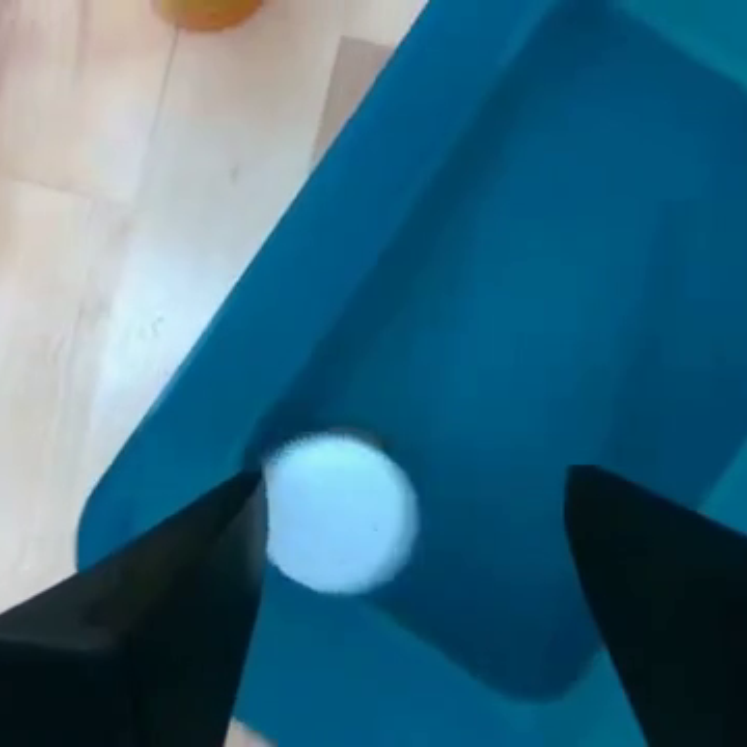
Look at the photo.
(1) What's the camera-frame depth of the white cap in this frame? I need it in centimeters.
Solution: 11.5 centimeters
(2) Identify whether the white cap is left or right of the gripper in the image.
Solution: Left
